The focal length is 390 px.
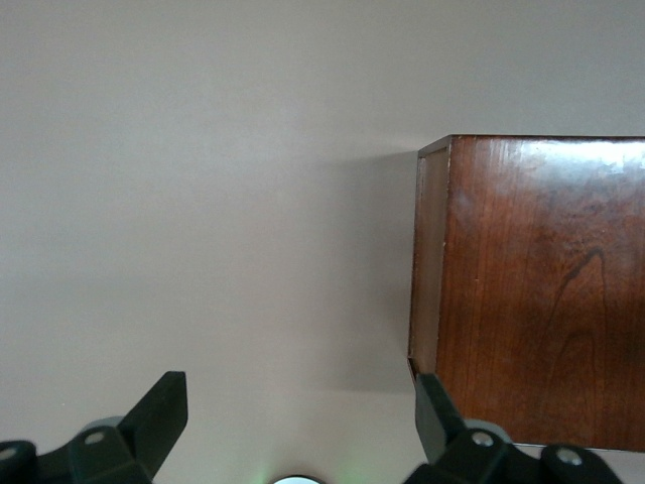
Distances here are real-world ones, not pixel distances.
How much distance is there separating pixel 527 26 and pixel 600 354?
1.518ft

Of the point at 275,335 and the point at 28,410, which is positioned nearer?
the point at 275,335

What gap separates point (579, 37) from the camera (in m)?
0.564

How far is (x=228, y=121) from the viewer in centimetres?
62.5

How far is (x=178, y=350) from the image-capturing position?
69.4 centimetres

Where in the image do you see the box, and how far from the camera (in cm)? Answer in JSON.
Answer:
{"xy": [534, 292], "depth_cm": 41.6}

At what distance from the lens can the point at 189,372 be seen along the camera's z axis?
699mm

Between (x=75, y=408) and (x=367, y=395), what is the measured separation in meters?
0.550

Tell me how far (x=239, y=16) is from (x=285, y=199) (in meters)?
0.289

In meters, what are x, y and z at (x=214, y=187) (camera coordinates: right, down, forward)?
(-0.184, -0.098, 0.643)

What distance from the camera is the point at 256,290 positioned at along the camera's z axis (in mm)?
665

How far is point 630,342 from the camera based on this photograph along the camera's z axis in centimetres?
41.5

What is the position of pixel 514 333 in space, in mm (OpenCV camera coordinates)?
(206, 95, 424)

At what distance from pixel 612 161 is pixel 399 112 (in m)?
0.300

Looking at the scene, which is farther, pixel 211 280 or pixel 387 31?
pixel 211 280

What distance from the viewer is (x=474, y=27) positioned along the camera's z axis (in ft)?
1.880

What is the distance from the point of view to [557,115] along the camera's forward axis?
1.908 feet
